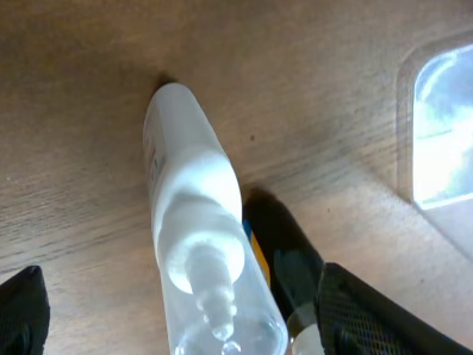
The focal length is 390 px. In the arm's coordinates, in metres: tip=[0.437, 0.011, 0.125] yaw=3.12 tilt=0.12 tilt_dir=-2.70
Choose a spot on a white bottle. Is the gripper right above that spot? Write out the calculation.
White bottle: pixel (225, 324)
Spot straight below the gripper: (173, 223)
Offset right in the image ~ 0.011 m
Offset up in the image ~ -0.012 m
Image right, in the arm's axes = (cos(yaw), sin(yaw)) = (cos(3.12), sin(3.12)) = (-1.000, 0.022)
Image up, in the arm's axes = (-sin(yaw), cos(yaw)) = (-0.022, -1.000)
Move = offset right * image right + offset up * image up = 0.011 * (-1.000, 0.022) + (-0.012) * (-0.022, -1.000) = (-0.011, 0.012) m
Target = tip + move = (0.437, 0.011) + (-0.011, 0.012) = (0.426, 0.023) m
Length of the move = sqrt((-0.011)**2 + 0.012**2) = 0.016 m
Lined up (within 0.02 m)? 0.016 < 0.02, so yes
